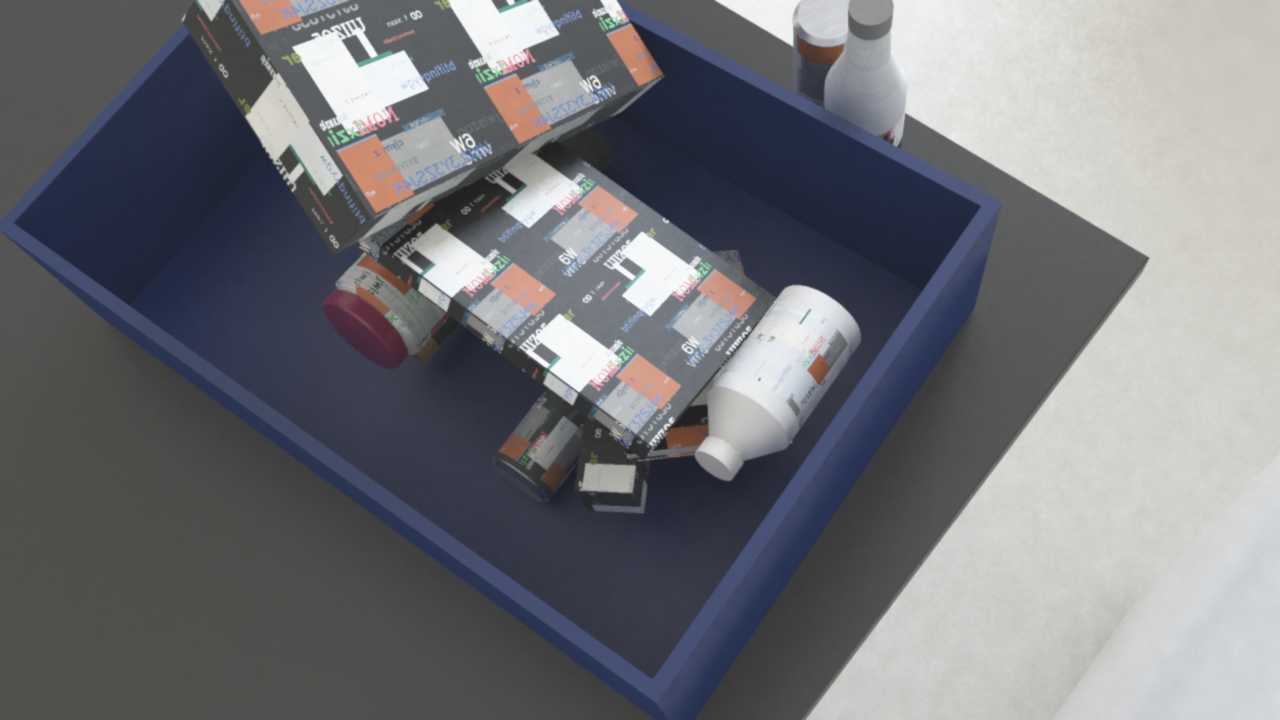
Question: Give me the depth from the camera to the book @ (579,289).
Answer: 89.8 cm

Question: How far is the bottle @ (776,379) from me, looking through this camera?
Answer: 89.1 cm

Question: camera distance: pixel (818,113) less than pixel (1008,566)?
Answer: yes

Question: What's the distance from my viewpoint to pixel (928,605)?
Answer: 172.1 cm

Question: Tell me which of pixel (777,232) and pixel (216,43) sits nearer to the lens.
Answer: pixel (216,43)

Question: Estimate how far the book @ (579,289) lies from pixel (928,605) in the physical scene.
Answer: 98.5 cm

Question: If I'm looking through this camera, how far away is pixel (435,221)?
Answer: 89.6 cm

